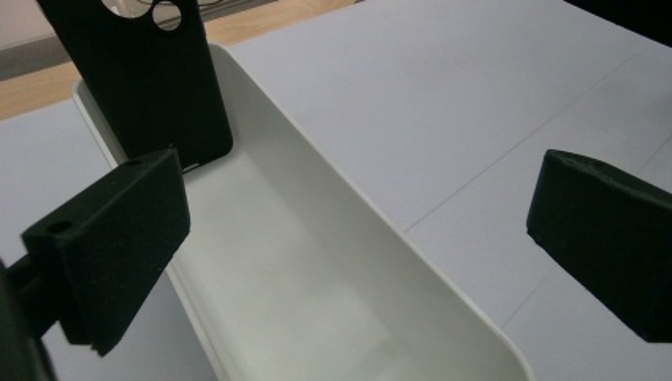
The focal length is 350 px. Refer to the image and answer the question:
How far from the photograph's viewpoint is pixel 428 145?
0.33 meters

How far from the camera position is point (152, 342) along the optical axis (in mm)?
210

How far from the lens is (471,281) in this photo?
249mm

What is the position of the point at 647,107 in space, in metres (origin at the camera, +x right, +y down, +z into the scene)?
(0.358, -0.096, 0.392)

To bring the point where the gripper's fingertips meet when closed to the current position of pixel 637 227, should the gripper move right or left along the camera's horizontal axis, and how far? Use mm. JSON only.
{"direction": "right", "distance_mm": 51}

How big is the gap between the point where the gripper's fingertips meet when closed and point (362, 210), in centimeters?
7.2

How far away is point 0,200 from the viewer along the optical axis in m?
0.26

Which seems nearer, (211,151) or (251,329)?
(251,329)

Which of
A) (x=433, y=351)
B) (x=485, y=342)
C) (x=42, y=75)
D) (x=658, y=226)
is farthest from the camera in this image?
(x=42, y=75)

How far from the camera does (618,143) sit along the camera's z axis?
0.35 meters

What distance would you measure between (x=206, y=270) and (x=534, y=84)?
15.94 inches

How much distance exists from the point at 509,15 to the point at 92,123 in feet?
1.79

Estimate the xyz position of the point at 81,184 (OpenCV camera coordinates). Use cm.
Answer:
(-20.3, -0.5, 27.3)

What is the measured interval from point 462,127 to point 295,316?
0.25 m

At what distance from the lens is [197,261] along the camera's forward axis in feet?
0.79

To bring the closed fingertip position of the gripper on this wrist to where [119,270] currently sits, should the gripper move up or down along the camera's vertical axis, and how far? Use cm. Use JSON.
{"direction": "down", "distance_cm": 2.0}

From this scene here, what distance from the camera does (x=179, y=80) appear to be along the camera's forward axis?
0.774 ft

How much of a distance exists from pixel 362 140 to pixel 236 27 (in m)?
0.27

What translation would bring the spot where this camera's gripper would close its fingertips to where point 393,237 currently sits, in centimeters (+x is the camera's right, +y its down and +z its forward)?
(2.3, 2.7, 5.7)

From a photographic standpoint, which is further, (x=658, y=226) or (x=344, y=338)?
(x=344, y=338)

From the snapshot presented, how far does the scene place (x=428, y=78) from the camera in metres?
0.39

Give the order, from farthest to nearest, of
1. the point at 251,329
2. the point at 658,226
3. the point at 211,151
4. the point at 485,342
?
the point at 211,151
the point at 251,329
the point at 485,342
the point at 658,226

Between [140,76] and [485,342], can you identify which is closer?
[485,342]

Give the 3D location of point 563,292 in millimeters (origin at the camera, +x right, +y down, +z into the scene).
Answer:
(166, 75, 250)

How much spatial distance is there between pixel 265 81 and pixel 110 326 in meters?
0.34

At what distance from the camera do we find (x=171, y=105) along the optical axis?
24.3 centimetres

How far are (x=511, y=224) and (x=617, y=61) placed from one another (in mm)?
342
